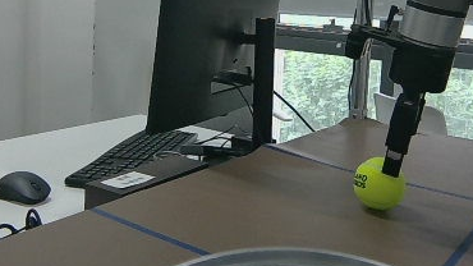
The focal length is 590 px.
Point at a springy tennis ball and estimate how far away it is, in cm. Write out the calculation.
Pixel: (381, 191)
Edge pixels: (358, 169), (399, 201)
Size in pixels = √((399 − 358)² + (201 − 169)²) = 52 px
True size ≈ 6.6 cm
Distance = focal length × true size ÷ size in pixels = 590 × 6.6 ÷ 52 = 74.9 cm
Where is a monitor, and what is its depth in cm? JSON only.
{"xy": [212, 69], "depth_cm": 114.5}
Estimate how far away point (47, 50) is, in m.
2.451
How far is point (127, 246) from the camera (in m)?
0.635
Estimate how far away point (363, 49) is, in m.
0.769
